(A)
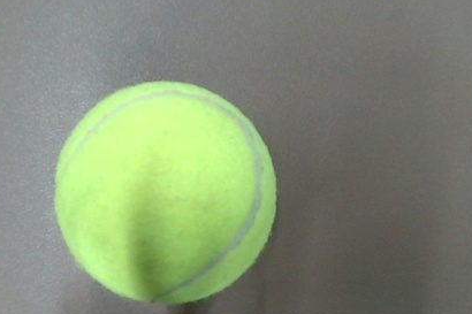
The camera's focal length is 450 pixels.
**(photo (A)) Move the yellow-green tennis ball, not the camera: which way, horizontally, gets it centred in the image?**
right

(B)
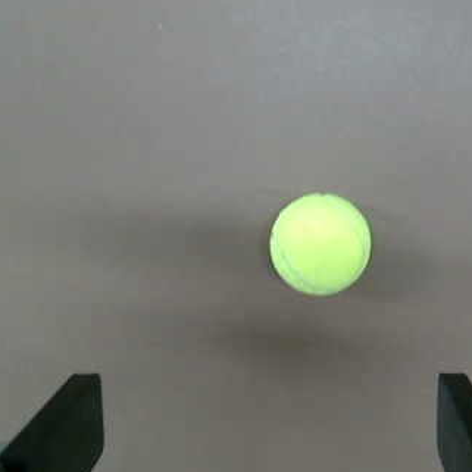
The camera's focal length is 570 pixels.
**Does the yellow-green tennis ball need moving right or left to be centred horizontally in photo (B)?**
left

